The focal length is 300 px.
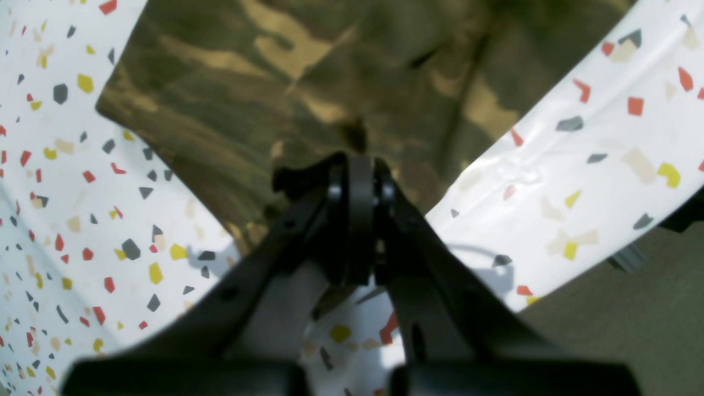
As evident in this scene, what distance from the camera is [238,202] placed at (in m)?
0.16

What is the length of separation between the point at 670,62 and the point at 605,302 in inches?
35.98

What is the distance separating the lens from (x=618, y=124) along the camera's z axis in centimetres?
13.0

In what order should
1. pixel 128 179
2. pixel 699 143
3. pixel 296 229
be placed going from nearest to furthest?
1. pixel 296 229
2. pixel 699 143
3. pixel 128 179

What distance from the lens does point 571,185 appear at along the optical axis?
0.448 feet

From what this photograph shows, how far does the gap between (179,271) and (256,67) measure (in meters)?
0.14

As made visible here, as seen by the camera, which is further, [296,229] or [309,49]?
[309,49]

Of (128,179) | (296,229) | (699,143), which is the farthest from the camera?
(128,179)

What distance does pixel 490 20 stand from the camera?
132 mm

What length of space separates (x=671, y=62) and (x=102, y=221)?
0.32 metres

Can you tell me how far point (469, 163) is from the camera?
14.2cm

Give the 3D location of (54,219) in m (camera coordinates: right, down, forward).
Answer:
(-0.212, 0.013, 0.206)

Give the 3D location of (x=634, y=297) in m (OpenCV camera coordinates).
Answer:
(0.728, 0.254, 0.772)

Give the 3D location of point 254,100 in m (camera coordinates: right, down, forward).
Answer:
(-0.053, -0.052, 0.153)

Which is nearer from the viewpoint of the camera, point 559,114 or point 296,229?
point 296,229

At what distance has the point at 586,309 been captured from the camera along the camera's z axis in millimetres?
805

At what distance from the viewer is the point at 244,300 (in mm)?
61

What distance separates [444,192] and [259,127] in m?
0.10

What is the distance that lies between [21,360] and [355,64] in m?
0.35

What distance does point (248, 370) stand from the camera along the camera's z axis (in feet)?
0.12

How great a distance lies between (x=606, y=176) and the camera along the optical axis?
0.13 metres

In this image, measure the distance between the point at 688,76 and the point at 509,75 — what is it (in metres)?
0.07
